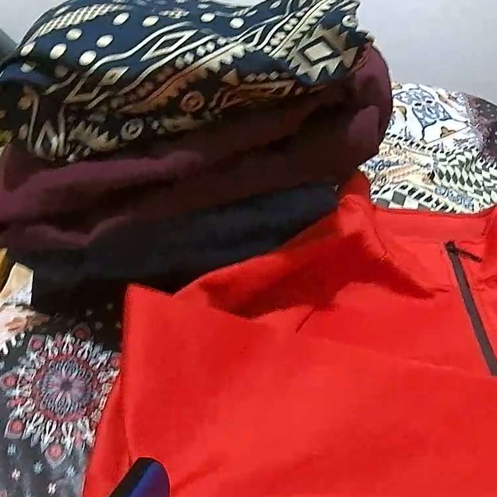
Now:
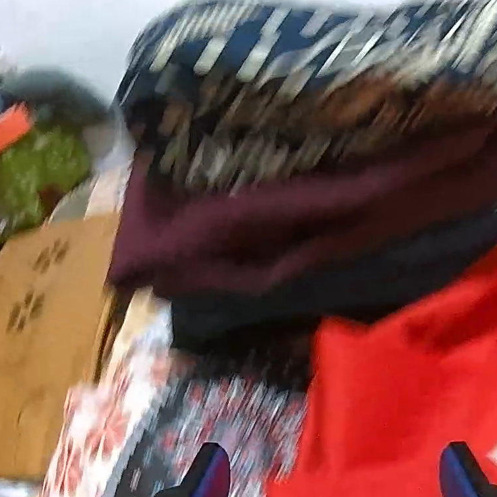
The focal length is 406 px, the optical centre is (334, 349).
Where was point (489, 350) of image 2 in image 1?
[299, 321]
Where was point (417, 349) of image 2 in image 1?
[219, 311]
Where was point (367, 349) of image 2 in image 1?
[170, 308]
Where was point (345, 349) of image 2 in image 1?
[149, 307]
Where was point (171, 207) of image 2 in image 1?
[24, 175]
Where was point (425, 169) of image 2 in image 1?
[230, 145]
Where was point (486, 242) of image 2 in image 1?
[301, 218]
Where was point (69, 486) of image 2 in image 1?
out of view
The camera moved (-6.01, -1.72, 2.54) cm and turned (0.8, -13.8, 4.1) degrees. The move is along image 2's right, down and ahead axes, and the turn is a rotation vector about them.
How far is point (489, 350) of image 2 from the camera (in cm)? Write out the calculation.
Same point in image 1: (299, 321)
Lens distortion: too large to triangulate
Depth by eye ~ 26.0 cm
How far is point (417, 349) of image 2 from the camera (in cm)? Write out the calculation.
Same point in image 1: (219, 311)
Lens distortion: small
Without the rotation = (219, 311) rotated by (-0.8, 13.8, -4.1) degrees = (318, 323)
Shift in x = 318 - 417 = -99 px
Pixels from centre = 318 - 334 = -16 px
Depth = (focal length * move right - pixels from centre * move ahead) / shift = (406 * (-6.01) - (-16) * 2.54) / (-99) = (-2440.06 - (-40.64)) / (-99) = -2399.42 / (-99) = 24.2 cm
